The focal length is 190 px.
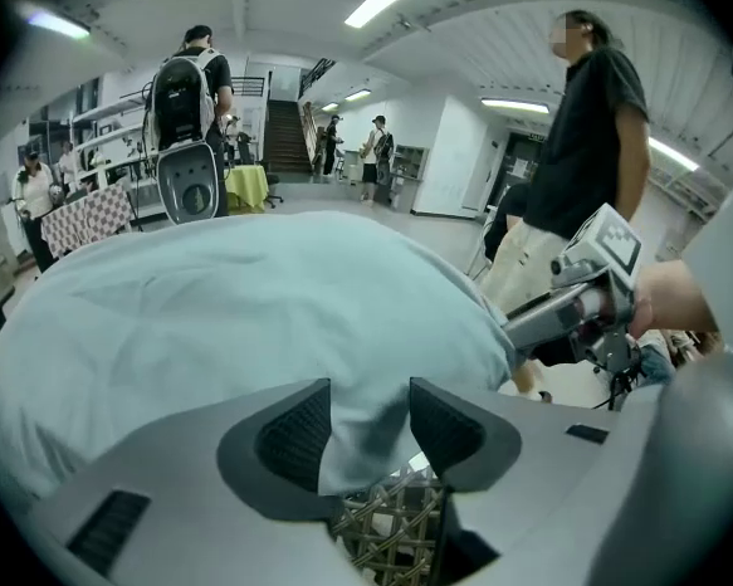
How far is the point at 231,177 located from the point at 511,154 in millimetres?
5849

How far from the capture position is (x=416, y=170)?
3163mm

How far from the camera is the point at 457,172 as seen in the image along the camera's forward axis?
3.33 m

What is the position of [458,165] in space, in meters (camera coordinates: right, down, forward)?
(1.897, -2.661, 3.216)

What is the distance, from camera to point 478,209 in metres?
4.35

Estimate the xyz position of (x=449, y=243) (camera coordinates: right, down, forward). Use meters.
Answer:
(1.249, -0.747, 2.642)

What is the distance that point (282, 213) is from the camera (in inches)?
99.45

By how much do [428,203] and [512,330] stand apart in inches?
159.49

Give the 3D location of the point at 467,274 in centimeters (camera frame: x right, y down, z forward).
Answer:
(109.7, -19.5, 190.1)

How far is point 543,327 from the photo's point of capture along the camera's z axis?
121mm

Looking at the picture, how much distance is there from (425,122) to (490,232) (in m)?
3.28

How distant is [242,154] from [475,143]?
14.459ft

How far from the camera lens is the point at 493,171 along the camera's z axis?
3.71 metres

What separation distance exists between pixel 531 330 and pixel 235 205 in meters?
2.46

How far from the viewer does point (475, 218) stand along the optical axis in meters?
4.53

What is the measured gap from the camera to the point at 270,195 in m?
2.90

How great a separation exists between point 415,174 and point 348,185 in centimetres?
139.1

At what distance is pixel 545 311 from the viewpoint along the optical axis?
0.12 meters
